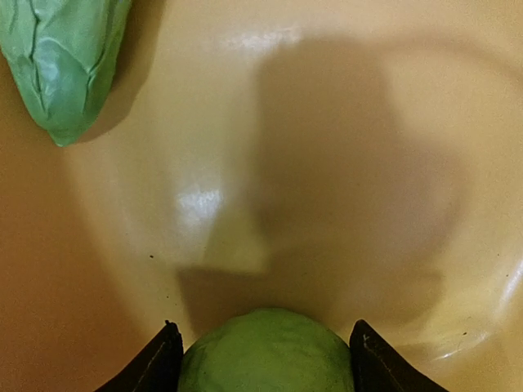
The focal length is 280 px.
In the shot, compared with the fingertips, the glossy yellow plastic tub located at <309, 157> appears higher.
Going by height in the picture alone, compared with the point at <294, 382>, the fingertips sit higher.
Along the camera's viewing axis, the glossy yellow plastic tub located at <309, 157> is 0.081 m out.
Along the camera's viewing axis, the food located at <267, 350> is 0.067 m out.
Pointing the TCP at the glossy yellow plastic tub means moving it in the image up.
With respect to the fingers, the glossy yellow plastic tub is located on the right.
